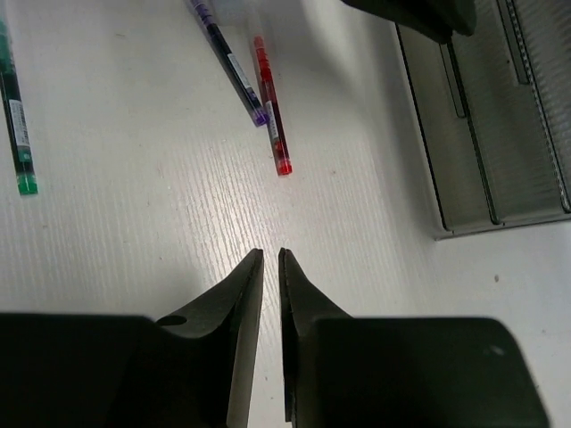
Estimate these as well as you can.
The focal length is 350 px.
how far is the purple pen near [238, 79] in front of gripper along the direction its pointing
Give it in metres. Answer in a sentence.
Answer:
The forward offset of the purple pen near [238, 79] from the gripper's fingertips along the approach axis is 0.168 metres.
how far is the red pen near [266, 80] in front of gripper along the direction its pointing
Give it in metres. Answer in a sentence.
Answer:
The forward offset of the red pen near [266, 80] from the gripper's fingertips along the approach axis is 0.175 metres.
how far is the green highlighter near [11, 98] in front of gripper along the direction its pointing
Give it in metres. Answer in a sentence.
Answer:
The forward offset of the green highlighter near [11, 98] from the gripper's fingertips along the approach axis is 0.112 metres.
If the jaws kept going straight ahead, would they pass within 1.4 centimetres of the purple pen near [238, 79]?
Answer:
no
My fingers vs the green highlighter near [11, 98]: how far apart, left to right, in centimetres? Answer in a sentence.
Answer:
The TCP must translate sideways to align with the green highlighter near [11, 98], by 16.6 centimetres left.
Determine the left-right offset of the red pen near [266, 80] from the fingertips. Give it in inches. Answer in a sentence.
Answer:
The side-to-side move that centers the gripper on the red pen near [266, 80] is 0.4 inches left.
